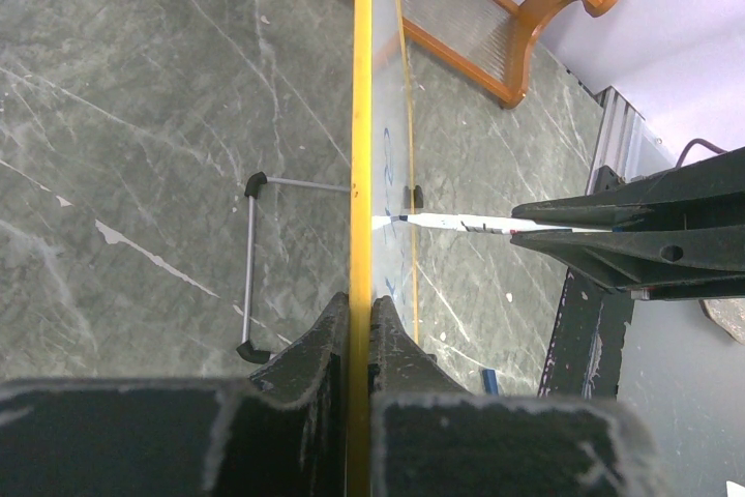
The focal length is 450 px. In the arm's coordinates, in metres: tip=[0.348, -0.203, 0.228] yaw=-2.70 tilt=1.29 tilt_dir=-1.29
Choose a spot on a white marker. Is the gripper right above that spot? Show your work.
White marker: pixel (447, 222)
Spot straight below the gripper: (233, 365)
Offset right in the image ≈ 0.083 m
Offset up in the image ≈ 0.073 m
Image right, in the arm's axes = (cos(yaw), sin(yaw)) = (cos(-2.70), sin(-2.70)) = (-0.904, -0.427)
Image up, in the arm's axes = (-sin(yaw), cos(yaw)) = (0.427, -0.904)
Move = offset right * image right + offset up * image up = 0.083 * (-0.904, -0.427) + 0.073 * (0.427, -0.904) = (-0.044, -0.101) m
New position = tip + move = (0.348, -0.203) + (-0.044, -0.101) = (0.304, -0.304) m
Distance to move = sqrt((-0.044)^2 + (-0.101)^2) = 0.110 m
Lined up (within 0.02 m)? 0.110 >= 0.02, so no
